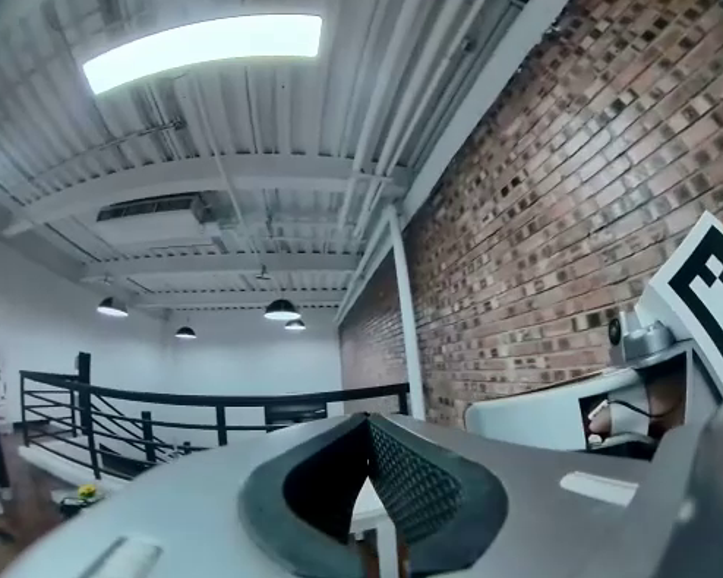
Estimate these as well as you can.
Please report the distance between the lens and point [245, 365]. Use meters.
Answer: 5.014m
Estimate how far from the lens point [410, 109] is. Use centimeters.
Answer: 116.6cm
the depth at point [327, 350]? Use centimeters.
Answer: 560.9cm
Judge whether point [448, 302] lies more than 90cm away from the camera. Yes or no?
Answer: yes
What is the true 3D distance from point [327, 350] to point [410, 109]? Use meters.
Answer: 5.358m
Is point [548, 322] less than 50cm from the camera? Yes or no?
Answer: no
